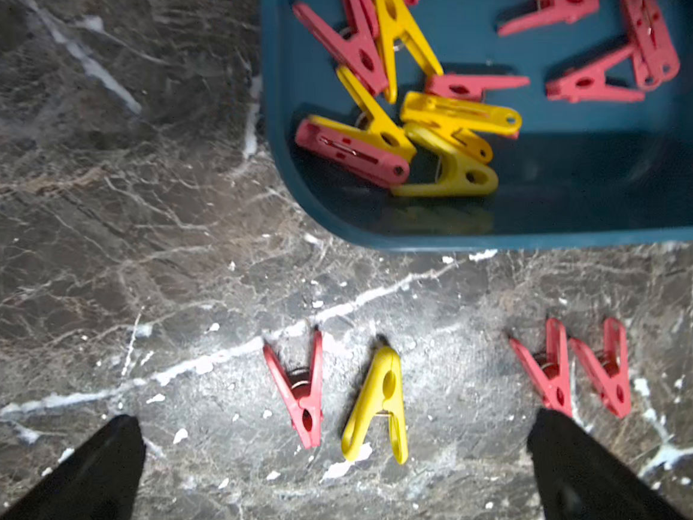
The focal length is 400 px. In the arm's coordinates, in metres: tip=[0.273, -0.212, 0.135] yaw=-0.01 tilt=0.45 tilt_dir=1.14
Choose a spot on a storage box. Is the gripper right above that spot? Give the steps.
Storage box: at (543, 239)
Where the gripper would land: (288, 288)
Offset right in the image ≈ 0.096 m
Offset up in the image ≈ 0.032 m
Image right, in the arm's axes = (cos(yaw), sin(yaw)) = (cos(-0.01), sin(-0.01)) = (1.000, -0.010)
Image up, in the arm's axes = (-sin(yaw), cos(yaw)) = (0.010, 1.000)
Move = offset right · image right + offset up · image up = 0.096 · (1.000, -0.010) + 0.032 · (0.010, 1.000) = (0.096, 0.031) m
Goal = tip + move = (0.273, -0.212) + (0.096, 0.031) = (0.369, -0.181) m
Length of the move = √(0.096² + 0.031²) = 0.101 m
Lined up (within 0.02 m)? 0.101 ≥ 0.02, so no
